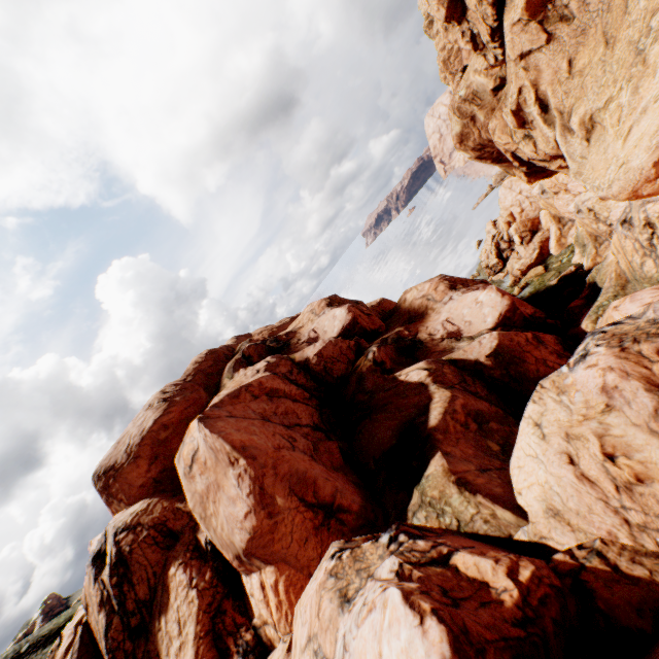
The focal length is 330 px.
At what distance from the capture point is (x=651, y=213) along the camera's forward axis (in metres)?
20.1

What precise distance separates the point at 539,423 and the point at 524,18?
2332 cm

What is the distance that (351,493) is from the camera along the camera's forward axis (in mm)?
18094

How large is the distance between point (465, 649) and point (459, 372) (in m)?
20.7

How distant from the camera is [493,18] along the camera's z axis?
843 inches

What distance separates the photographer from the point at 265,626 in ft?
64.8

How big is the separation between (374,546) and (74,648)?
32226 millimetres

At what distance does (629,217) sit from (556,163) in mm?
6568

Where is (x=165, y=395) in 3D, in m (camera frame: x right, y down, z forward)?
(-17.43, 7.05, 34.97)

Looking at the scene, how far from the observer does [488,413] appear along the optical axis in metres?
21.2

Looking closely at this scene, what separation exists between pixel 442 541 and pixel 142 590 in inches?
983

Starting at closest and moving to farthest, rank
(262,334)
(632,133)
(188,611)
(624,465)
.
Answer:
(624,465) → (632,133) → (188,611) → (262,334)

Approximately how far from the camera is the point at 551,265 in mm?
46031

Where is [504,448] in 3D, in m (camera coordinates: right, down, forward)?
(9.79, 6.67, 18.48)

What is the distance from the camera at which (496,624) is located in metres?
7.28

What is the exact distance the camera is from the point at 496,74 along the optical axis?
2772 centimetres

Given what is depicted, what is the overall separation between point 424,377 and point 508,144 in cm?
2022

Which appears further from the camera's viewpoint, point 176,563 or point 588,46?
point 176,563

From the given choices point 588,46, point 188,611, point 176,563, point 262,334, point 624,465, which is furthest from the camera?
point 262,334

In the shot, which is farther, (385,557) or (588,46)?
(588,46)

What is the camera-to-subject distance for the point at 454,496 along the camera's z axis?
45.5ft

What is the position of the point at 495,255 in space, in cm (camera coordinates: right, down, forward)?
(2975, -1317, 5894)

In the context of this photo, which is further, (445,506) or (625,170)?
(625,170)
